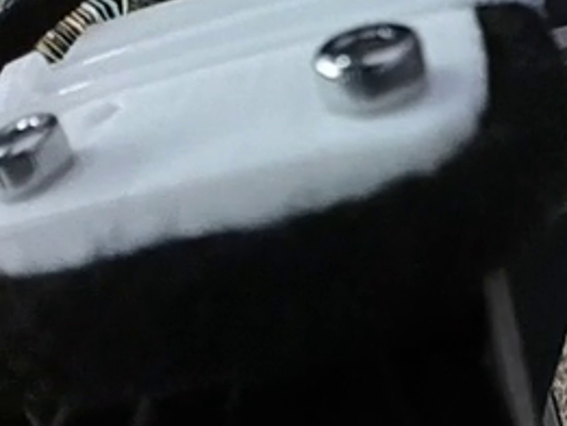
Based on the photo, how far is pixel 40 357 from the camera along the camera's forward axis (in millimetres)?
34

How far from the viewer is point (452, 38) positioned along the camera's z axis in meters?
0.05

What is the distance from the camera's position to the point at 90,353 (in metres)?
0.03

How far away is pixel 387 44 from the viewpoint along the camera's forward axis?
0.04m

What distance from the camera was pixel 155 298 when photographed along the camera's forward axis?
34mm

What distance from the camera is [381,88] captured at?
4.2cm
